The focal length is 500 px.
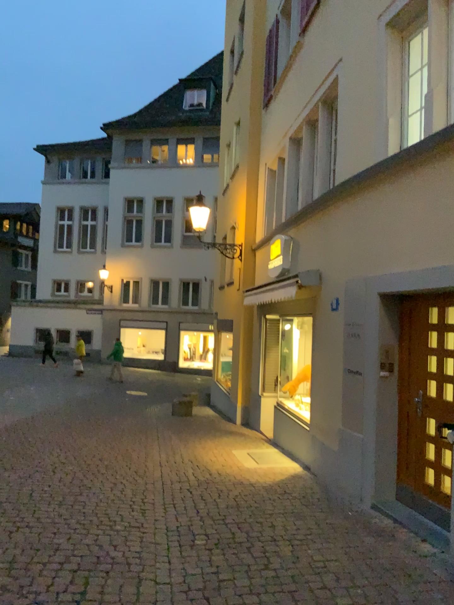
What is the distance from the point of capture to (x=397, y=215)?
180 inches

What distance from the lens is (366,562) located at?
3443 mm

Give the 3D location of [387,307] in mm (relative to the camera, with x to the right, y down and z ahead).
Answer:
(1601, 112, 4973)

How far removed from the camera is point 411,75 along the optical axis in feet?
15.3

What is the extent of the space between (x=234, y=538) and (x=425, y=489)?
1.82 meters

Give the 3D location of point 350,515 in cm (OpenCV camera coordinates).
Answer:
(109, 193, 441)

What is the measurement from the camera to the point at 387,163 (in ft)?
15.3

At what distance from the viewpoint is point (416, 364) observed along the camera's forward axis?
4641mm

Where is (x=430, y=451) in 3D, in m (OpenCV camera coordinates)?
(1.80, 1.37, 4.43)

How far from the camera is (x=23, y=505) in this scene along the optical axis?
4.15 meters

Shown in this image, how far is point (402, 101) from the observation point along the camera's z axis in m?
4.76

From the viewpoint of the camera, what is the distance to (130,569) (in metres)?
3.24

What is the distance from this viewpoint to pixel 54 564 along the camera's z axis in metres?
3.19

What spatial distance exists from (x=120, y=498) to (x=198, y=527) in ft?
3.07
